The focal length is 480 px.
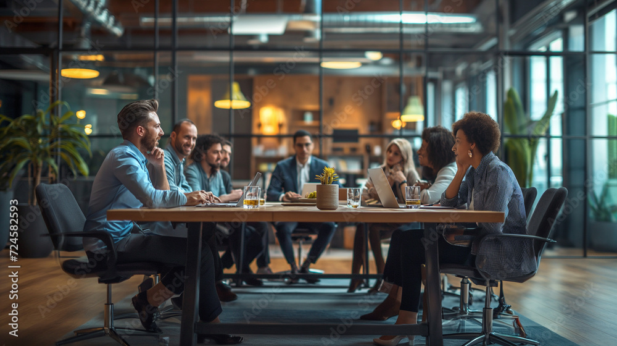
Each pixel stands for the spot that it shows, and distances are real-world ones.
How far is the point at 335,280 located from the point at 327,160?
5.09 meters

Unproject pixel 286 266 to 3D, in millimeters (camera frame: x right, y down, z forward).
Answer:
(-242, 1032, 5273)

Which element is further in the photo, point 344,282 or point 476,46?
point 476,46

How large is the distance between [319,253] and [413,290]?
173 centimetres

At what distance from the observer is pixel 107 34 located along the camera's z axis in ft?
28.7

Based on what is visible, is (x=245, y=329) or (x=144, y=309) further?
(x=144, y=309)

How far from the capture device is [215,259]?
260 cm

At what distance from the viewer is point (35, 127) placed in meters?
5.25

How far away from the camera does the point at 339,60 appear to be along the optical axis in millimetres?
8945

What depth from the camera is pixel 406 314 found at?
7.41 ft

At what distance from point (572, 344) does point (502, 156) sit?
128 inches

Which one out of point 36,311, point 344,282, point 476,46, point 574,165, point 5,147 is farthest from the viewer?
point 476,46

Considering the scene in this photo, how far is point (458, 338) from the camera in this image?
2.39 metres

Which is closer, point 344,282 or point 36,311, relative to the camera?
point 36,311

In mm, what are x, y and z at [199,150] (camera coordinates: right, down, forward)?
(-845, -175, 3707)

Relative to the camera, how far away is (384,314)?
9.41 feet

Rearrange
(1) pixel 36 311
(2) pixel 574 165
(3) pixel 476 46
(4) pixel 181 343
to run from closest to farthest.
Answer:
(4) pixel 181 343 → (1) pixel 36 311 → (2) pixel 574 165 → (3) pixel 476 46

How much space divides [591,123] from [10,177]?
736 cm

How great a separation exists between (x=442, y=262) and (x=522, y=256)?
0.36m

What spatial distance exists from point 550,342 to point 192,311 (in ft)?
6.12

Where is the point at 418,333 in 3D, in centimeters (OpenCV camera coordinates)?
(46, 68, 201)

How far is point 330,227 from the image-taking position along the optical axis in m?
3.94

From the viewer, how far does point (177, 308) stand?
10.0 feet
